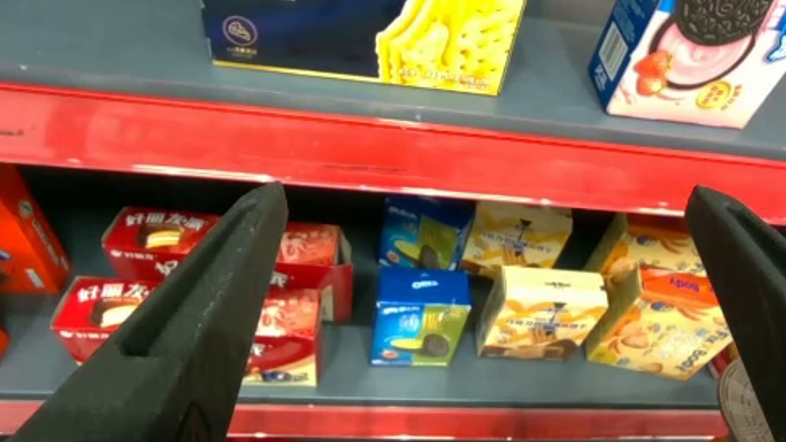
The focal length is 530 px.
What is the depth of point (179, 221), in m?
0.524
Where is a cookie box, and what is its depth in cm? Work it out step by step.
Position in the image: (546, 302)
Opposite edges: (483, 310), (599, 318)
Span in the image = √((599 - 483)² + (318 - 310)²) = 116 px
Real span ≈ 12.2 cm
Depth = focal length × real span / span in the image = 530 × 12.2 / 116 = 55.7 cm
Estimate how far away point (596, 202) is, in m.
0.293
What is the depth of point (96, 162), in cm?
24.2
